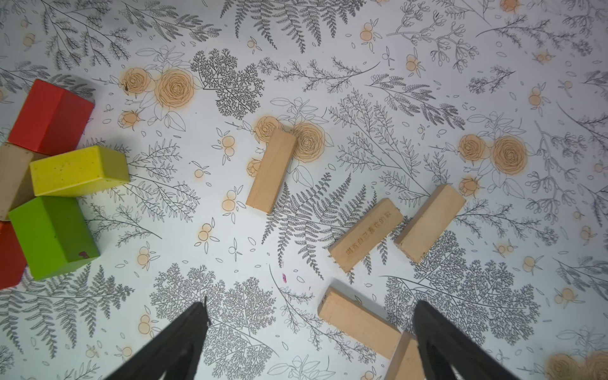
- pointing line of jaws within 20 mm of the plain tan rectangular wooden block seen at column 281, row 145
Options: No | Yes
- No
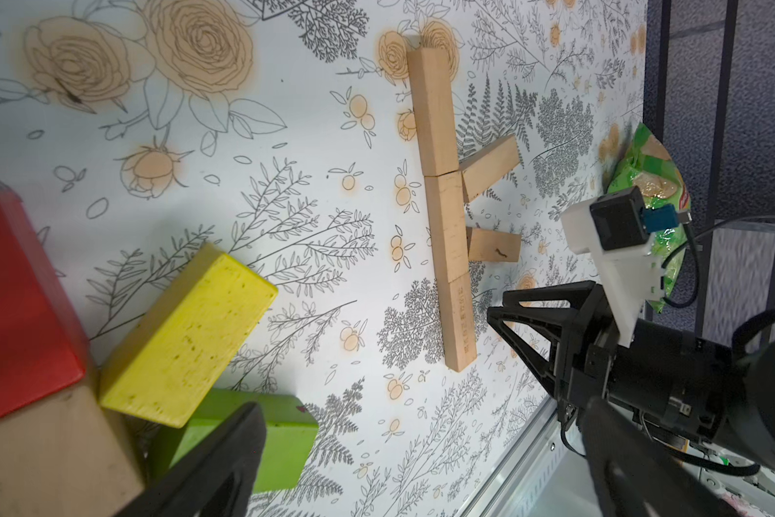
- pointing line of jaws within 50 mm of the yellow block seen at column 165, row 367
Options: No | Yes
- No
